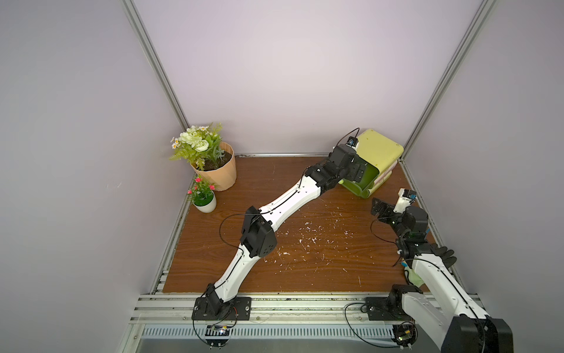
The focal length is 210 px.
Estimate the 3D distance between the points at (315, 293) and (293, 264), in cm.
12.8
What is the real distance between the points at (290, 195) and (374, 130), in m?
0.655
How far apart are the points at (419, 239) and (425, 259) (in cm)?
9.0
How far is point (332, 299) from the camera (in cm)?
78.1
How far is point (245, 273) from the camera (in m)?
0.633
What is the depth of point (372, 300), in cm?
75.8
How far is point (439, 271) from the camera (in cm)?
52.0
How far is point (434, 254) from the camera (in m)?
0.577
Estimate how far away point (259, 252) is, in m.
0.560
